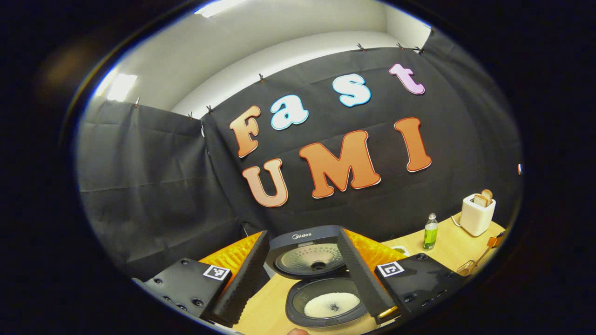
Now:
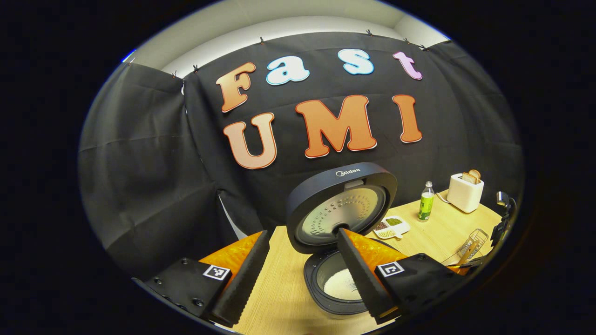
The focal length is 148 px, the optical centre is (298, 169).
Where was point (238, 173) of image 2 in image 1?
[258, 209]
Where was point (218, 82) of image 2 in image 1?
[231, 126]
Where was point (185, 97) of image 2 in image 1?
[205, 139]
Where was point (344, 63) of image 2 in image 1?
[340, 95]
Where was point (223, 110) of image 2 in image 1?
[239, 155]
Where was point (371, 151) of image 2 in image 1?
[376, 186]
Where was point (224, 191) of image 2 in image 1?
[247, 223]
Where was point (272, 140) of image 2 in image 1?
[282, 183]
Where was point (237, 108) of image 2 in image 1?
[250, 154]
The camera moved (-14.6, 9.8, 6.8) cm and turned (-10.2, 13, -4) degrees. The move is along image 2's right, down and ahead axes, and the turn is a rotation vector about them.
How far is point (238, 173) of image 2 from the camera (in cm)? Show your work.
Match in image 1: (258, 209)
Lens distortion: too large to triangulate
Estimated depth ~ 91.1 cm
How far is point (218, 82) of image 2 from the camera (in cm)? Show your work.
Match in image 1: (231, 126)
Lens distortion: too large to triangulate
Estimated depth ~ 74.2 cm
